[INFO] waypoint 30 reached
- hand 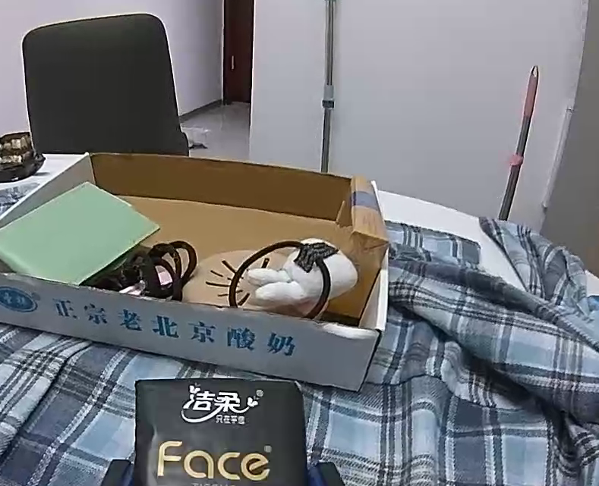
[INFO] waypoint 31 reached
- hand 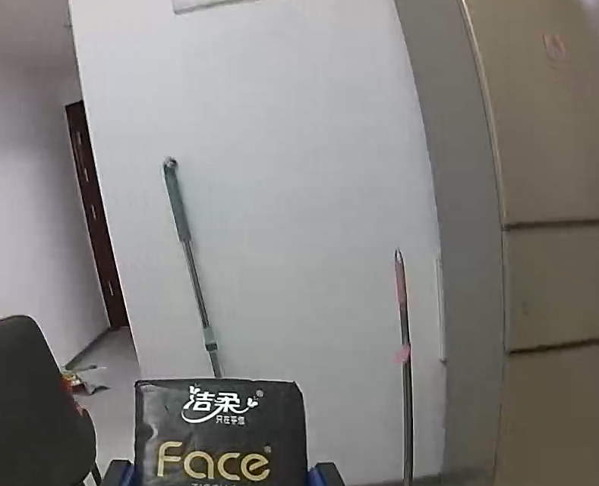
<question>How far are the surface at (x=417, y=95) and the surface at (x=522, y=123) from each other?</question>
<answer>roughly 51 centimetres</answer>
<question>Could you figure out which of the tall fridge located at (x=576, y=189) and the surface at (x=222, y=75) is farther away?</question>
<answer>the surface at (x=222, y=75)</answer>
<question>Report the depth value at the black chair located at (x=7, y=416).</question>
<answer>roughly 89 centimetres</answer>
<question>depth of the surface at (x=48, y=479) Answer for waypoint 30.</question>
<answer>roughly 15 centimetres</answer>
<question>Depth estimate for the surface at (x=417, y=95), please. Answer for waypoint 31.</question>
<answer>roughly 128 centimetres</answer>
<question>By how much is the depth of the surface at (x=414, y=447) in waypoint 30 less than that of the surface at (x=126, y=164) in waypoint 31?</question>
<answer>112 centimetres</answer>
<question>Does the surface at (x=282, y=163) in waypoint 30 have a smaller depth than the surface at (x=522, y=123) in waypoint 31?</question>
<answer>no</answer>
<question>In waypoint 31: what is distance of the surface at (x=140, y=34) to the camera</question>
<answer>roughly 126 centimetres</answer>
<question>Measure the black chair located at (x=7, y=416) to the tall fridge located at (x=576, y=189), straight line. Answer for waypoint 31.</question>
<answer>roughly 136 centimetres</answer>
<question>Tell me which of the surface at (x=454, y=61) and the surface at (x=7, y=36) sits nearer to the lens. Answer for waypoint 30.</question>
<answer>the surface at (x=454, y=61)</answer>
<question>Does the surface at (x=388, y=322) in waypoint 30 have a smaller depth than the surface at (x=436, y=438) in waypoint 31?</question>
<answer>yes</answer>
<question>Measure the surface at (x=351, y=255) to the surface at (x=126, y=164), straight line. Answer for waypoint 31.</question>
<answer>roughly 70 centimetres</answer>
